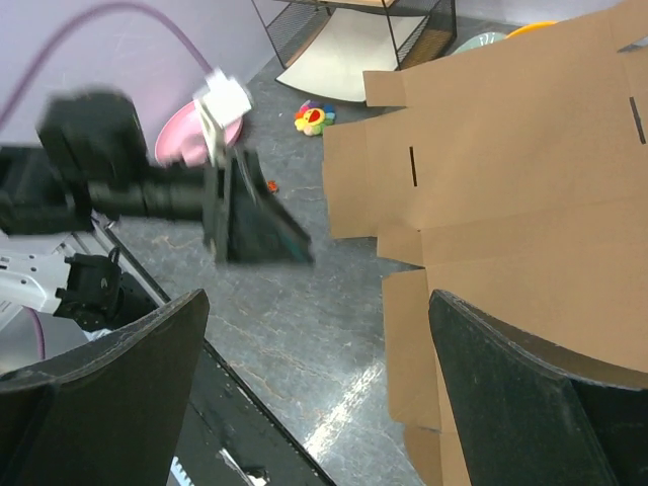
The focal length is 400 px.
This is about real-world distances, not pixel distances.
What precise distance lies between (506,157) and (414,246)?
167 mm

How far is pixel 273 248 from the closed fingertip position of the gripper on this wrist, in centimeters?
19.8

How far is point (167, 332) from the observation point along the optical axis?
112 millimetres

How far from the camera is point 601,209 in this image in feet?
1.502

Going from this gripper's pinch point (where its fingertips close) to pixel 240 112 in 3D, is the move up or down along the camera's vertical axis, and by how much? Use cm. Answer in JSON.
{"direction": "up", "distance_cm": 13.5}

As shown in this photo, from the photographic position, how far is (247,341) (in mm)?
540

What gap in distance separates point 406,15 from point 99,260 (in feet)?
2.116

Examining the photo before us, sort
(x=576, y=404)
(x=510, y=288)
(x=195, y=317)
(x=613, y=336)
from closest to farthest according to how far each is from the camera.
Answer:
1. (x=576, y=404)
2. (x=195, y=317)
3. (x=613, y=336)
4. (x=510, y=288)

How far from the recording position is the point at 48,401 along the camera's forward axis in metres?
0.063

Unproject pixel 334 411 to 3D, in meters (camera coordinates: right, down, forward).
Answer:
(0.014, 0.194, 0.457)

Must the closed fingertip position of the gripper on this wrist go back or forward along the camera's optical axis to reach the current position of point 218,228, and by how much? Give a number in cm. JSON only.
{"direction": "forward", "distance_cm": 18.0}

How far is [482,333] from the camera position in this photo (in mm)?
101

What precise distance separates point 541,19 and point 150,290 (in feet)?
2.543

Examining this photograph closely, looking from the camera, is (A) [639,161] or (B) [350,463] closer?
(B) [350,463]

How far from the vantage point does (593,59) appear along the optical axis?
0.477 m

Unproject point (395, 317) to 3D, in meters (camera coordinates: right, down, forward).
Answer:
(0.086, 0.086, 0.464)

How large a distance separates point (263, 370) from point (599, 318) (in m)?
0.390

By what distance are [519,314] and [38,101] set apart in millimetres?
798

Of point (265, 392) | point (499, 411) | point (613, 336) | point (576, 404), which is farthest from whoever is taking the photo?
point (265, 392)

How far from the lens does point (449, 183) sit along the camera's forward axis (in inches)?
21.17

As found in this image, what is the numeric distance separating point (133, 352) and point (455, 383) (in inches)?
3.63

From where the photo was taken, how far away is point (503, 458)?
0.296 ft

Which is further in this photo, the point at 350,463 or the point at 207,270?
the point at 207,270

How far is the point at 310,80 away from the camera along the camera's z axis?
714 mm

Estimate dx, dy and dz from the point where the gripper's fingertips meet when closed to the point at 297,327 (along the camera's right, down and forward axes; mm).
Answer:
(-31, 90, 376)

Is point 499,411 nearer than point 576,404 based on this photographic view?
No

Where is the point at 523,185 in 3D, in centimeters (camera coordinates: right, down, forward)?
(25.7, -7.4, 50.1)
